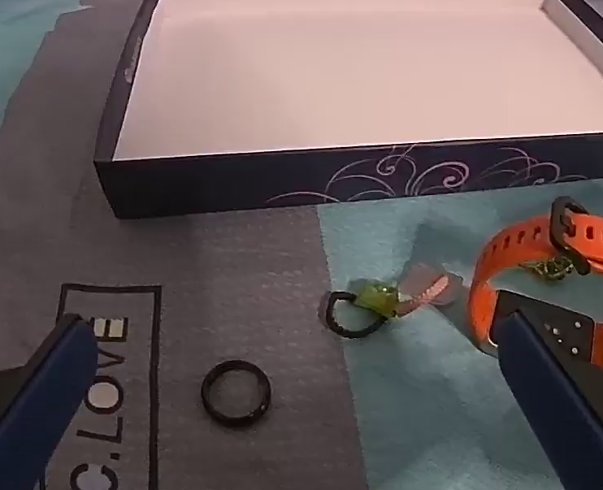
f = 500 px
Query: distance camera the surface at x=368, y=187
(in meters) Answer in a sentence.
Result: The camera sees the surface at x=368, y=187 at a depth of 0.201 m.
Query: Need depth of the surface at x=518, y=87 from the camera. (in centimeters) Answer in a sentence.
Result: The surface at x=518, y=87 sits 25.9 cm from the camera.
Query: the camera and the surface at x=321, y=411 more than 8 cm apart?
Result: Yes
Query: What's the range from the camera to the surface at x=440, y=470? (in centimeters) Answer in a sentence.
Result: The range from the camera to the surface at x=440, y=470 is 14.0 cm.
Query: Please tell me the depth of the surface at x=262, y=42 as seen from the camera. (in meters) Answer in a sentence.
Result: From where the picture was taken, the surface at x=262, y=42 is about 0.282 m away.
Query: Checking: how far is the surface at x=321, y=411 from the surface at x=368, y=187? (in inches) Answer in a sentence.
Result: The actual distance between the surface at x=321, y=411 and the surface at x=368, y=187 is close to 3.6 in.
